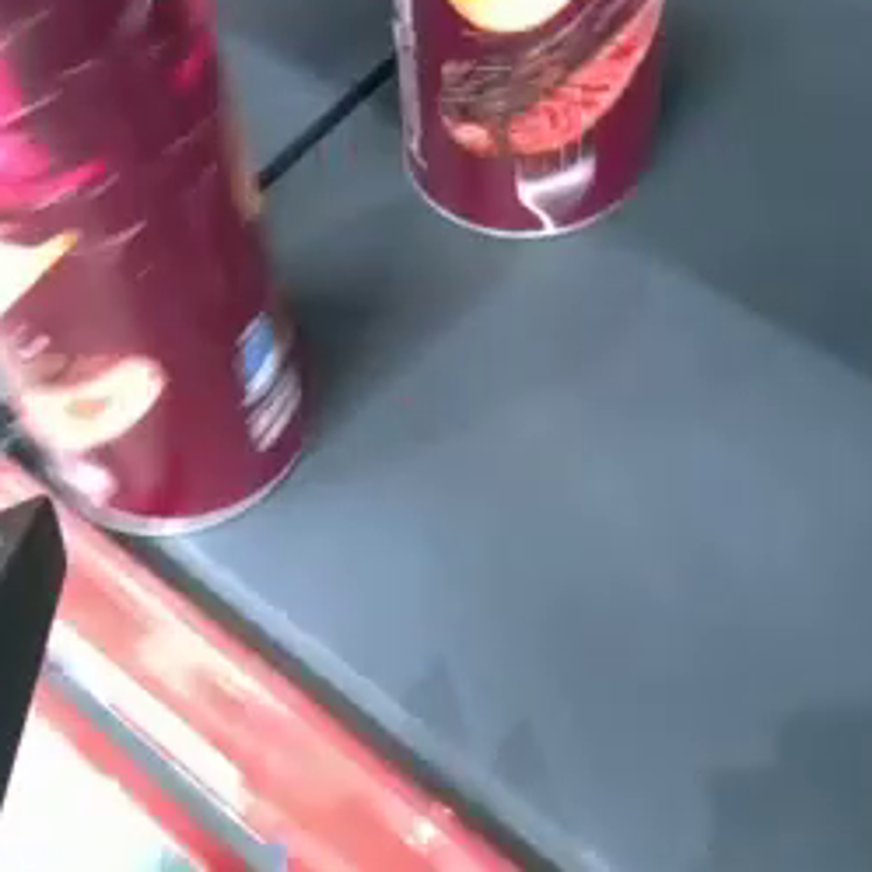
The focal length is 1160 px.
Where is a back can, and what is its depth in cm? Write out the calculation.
Pixel: (527, 75)
Endpoints: (400, 92), (656, 92)
Size in the image = 656 - 400 = 256 px
Actual size: about 6.2 cm
Distance from the camera = focal length * actual size / size in the image = 1160 * 6.2 / 256 = 28.1 cm
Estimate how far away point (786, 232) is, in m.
0.295
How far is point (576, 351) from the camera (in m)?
0.284
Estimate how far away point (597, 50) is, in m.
0.255
